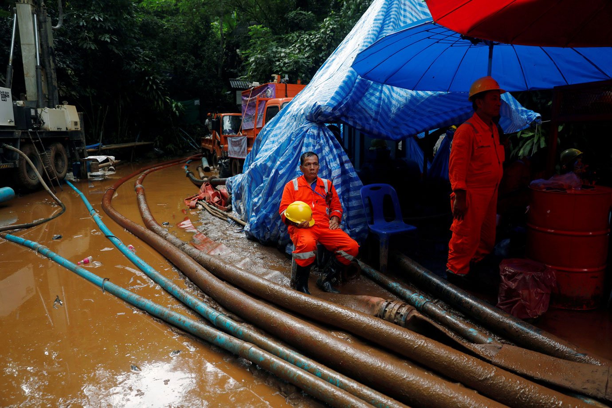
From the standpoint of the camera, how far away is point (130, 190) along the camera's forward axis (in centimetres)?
1003

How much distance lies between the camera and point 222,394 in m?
2.52

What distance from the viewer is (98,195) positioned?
364 inches

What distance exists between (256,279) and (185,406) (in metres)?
1.34

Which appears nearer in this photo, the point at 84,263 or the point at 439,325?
the point at 439,325

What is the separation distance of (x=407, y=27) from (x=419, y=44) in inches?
26.7

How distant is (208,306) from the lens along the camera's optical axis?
3.32 metres

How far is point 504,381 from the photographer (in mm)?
2172

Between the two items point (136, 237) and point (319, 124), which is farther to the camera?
point (136, 237)

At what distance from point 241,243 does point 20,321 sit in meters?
2.62

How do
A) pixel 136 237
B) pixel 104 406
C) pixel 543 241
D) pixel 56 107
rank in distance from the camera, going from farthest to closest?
pixel 56 107, pixel 136 237, pixel 543 241, pixel 104 406

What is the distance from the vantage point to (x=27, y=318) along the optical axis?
3.55 m

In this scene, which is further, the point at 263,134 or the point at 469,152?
the point at 263,134

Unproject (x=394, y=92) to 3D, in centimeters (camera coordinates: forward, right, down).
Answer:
(577, 126, -160)

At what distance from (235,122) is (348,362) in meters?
10.7

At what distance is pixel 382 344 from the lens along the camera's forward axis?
263 cm

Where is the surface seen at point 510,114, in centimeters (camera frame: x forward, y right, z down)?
(615, 312, -137)

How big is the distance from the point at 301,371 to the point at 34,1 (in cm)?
1243

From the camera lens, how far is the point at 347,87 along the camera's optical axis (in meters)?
4.78

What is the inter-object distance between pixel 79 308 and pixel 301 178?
2382 millimetres

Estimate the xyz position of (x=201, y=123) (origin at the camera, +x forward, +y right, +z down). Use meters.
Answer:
(22.78, -5.90, -4.55)

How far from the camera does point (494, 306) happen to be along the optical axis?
314 centimetres

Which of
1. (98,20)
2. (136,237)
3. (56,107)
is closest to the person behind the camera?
(136,237)
